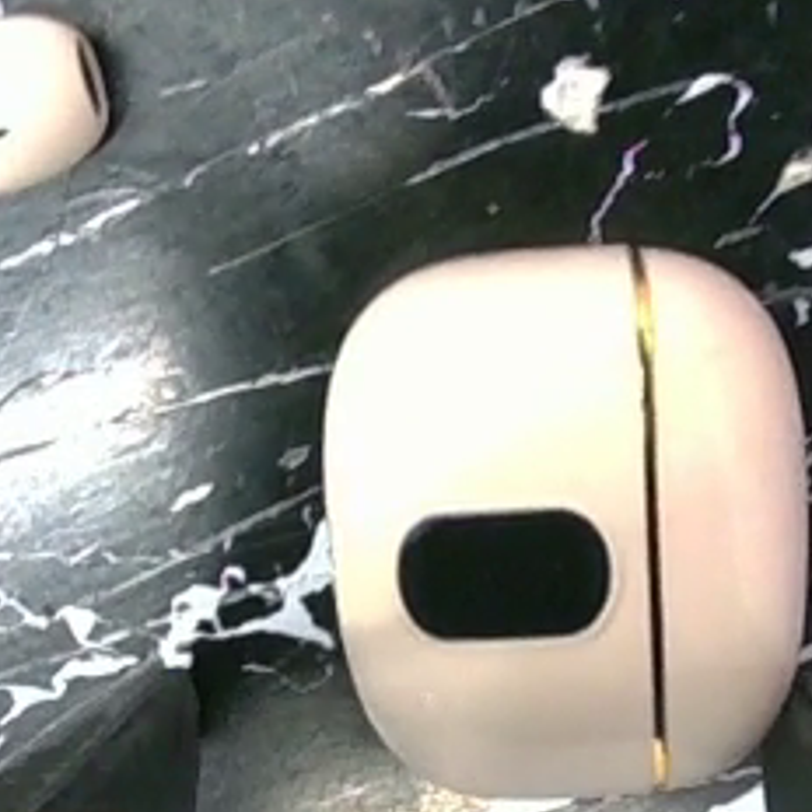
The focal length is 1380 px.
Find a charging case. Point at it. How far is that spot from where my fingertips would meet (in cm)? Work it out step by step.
Where the fingertips would meet: pixel (473, 694), depth ≈ 14.9 cm
Charging case: pixel (565, 428), depth ≈ 12.0 cm
Ahead = object depth − fingertip depth = 12.0 − 14.9 = -2.9 cm
Right of the fingertips ≈ 0.8 cm
Down from the fingertips ≈ -2.7 cm
Straight-line distance = √(ahead² + right² + down²) = √((-2.9)² + 0.8² + (-2.7)²) = 4.0 cm
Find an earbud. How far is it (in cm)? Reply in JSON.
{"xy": [5, 106], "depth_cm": 12.3}
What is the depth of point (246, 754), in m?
0.155
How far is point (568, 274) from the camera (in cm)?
12.5
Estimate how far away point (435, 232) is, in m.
0.137
